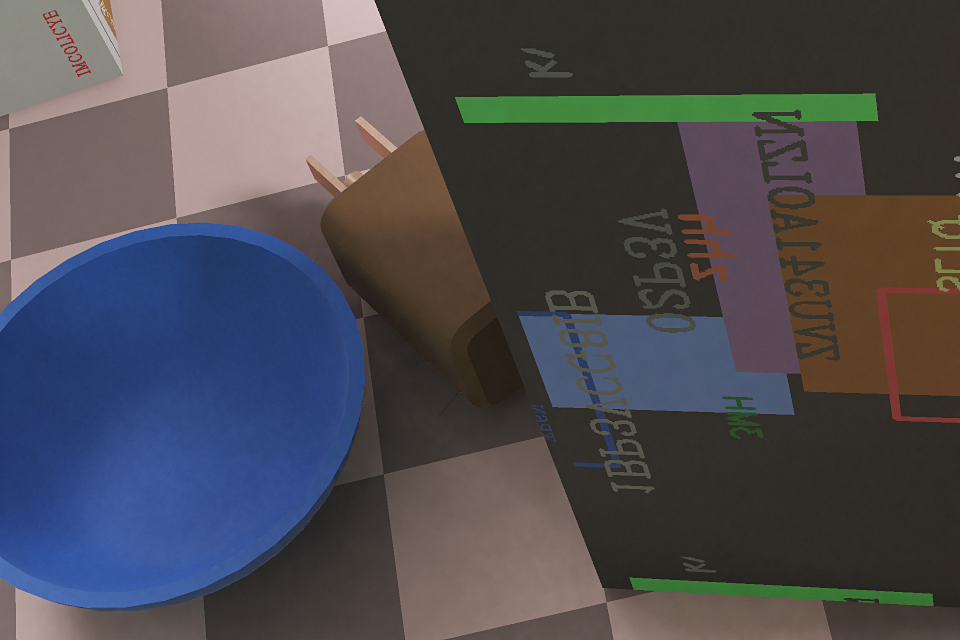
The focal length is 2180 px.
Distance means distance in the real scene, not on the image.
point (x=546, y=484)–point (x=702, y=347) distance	94 mm
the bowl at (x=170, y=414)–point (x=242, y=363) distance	17 mm
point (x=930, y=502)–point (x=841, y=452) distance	19 mm
